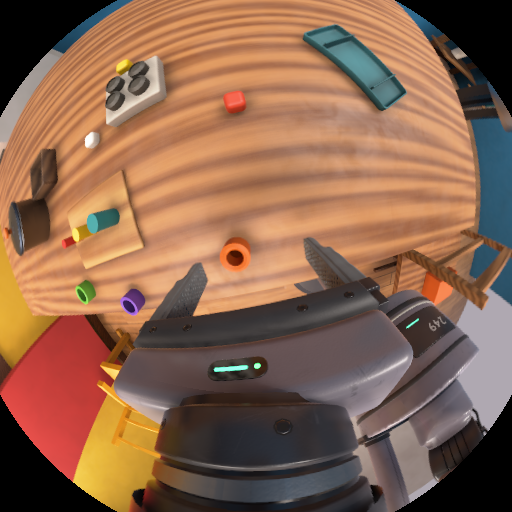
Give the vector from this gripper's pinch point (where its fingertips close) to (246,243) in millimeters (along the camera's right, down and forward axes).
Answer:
(-10, -21, 42)

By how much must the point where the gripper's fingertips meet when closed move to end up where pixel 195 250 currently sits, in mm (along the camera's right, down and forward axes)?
(-84, -13, 56)

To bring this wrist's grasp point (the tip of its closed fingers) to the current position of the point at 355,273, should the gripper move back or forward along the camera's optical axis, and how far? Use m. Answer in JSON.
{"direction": "back", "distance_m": 0.091}

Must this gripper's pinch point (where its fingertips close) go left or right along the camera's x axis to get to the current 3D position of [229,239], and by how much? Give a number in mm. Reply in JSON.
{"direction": "left", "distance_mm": 33}

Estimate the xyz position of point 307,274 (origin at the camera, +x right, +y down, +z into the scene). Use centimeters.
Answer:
(7.9, 2.8, 25.9)

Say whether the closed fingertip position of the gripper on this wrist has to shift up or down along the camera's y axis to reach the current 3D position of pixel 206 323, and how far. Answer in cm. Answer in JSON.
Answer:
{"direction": "down", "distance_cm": 2.4}

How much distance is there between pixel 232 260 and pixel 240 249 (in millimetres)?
30

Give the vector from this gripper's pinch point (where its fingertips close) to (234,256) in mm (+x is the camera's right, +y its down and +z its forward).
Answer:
(-27, -4, 59)

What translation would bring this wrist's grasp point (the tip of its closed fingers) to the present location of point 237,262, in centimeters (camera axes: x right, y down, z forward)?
(-2.2, 0.4, 4.4)

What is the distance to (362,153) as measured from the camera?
7.55 inches

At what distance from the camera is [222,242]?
0.782ft

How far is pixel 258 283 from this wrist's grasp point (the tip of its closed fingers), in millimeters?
85

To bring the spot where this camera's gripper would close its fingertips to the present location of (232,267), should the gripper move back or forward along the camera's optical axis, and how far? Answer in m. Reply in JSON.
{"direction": "forward", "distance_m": 0.032}

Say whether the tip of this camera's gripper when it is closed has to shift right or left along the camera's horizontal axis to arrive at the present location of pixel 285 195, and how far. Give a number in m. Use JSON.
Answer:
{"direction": "right", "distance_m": 0.041}

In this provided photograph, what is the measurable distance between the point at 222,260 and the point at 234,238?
0.114 ft

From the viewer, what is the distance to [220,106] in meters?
0.169

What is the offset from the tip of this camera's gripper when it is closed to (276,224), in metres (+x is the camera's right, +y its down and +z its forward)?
(0.030, -0.047, 0.045)

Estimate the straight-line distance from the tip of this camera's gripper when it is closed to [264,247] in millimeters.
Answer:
61

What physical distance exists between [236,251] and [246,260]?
34 millimetres

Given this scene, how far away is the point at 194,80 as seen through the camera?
148 millimetres
